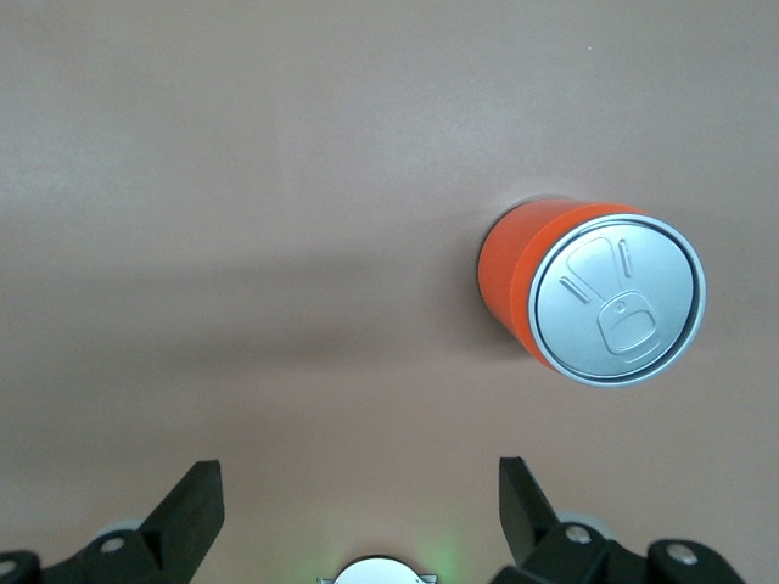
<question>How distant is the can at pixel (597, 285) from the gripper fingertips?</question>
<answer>33.3cm</answer>
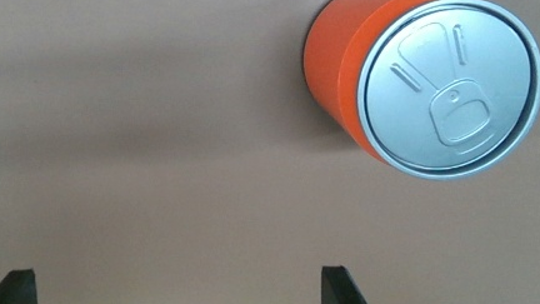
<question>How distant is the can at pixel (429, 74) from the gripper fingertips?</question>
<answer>33.2cm</answer>
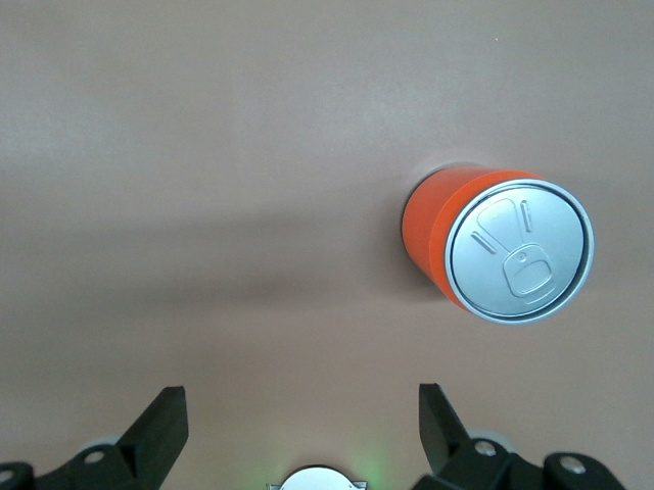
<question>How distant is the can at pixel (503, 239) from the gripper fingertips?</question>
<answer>33.4cm</answer>
